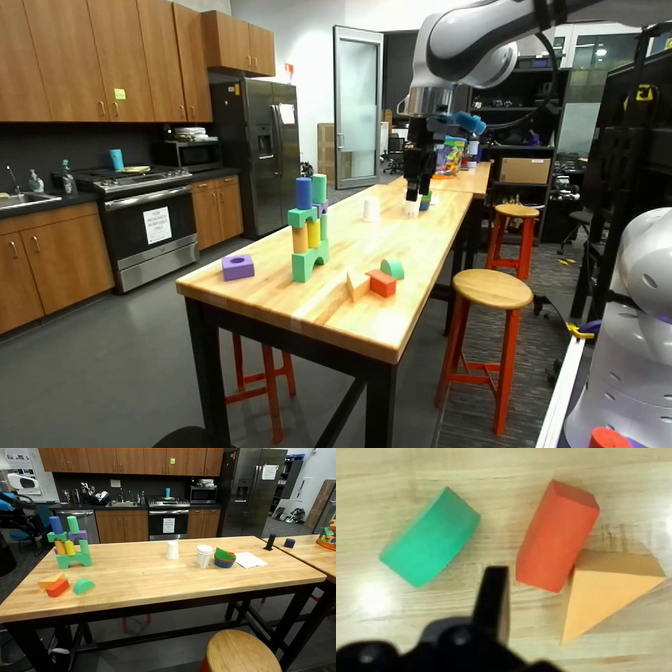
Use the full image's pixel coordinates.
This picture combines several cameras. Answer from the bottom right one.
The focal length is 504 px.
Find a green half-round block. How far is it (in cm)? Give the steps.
Location: (433, 536)
Opposite edges: (398, 574), (468, 504)
Size in pixels = sqrt((468 - 398)^2 + (574 - 504)^2) = 99 px
Physical size ≈ 7.5 cm
Distance from the camera = focal length * physical size / size in pixels = 504 * 7.5 / 99 = 38.2 cm
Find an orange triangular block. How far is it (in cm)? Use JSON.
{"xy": [603, 596], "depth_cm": 39.1}
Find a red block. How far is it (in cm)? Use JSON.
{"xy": [558, 539], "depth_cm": 36.5}
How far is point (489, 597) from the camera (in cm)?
13.3
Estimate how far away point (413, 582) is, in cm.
37.7
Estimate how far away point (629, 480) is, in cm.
39.8
